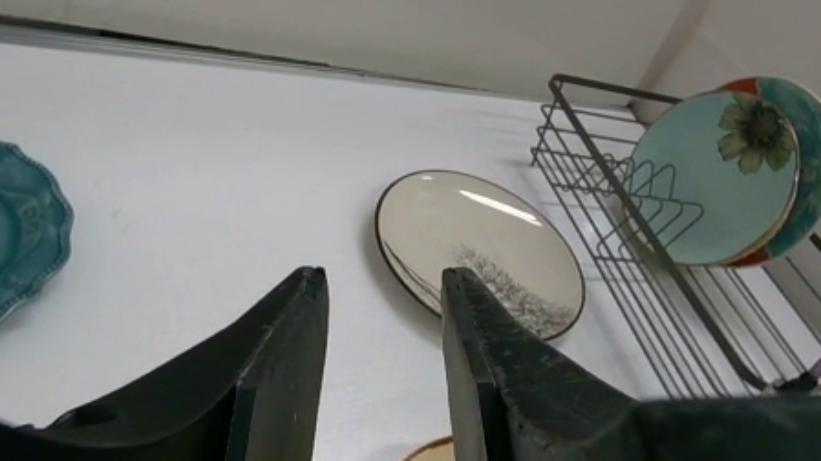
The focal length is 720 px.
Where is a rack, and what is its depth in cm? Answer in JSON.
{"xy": [715, 328], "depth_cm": 59.8}
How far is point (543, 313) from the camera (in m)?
0.65
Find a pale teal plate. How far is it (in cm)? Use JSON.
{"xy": [710, 182], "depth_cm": 76.5}
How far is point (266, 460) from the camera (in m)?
0.09
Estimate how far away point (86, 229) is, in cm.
53.6
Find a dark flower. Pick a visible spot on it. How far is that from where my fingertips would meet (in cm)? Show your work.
Where the fingertips would meet: at (381, 279), depth: about 14.9 cm
Dark flower: at (759, 136), depth: about 74.0 cm
Ahead = object depth - fingertip depth = 74.0 - 14.9 = 59.1 cm
Right of the fingertips: about 37.0 cm
Down from the fingertips: about -8.3 cm
Straight-line distance = sqrt(ahead^2 + right^2 + down^2) = sqrt(59.1^2 + 37.0^2 + (-8.3)^2) = 70.2 cm
